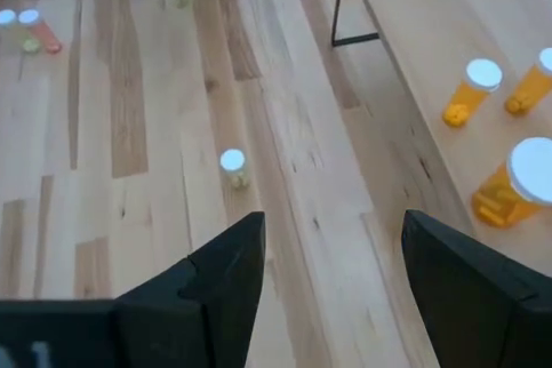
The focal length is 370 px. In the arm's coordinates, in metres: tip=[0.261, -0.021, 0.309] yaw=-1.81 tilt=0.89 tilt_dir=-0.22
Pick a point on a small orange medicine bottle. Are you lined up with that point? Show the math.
Small orange medicine bottle: pixel (536, 181)
Going straight down, the gripper lands at: (318, 337)
Offset right in the image ≈ 0.134 m
Offset up in the image ≈ 0.068 m
Image right, in the arm's axes = (cos(yaw), sin(yaw)) = (cos(-1.81), sin(-1.81)) = (-0.237, -0.972)
Image up, in the arm's axes = (-sin(yaw), cos(yaw)) = (0.972, -0.237)
Move = offset right · image right + offset up · image up = 0.134 · (-0.237, -0.972) + 0.068 · (0.972, -0.237) = (0.034, -0.146) m
Target = tip + move = (0.261, -0.021) + (0.034, -0.146) = (0.295, -0.167) m
Distance to move = √(0.034² + (-0.146)²) = 0.150 m
Lined up (within 0.02 m)? 0.150 ≥ 0.02, so no
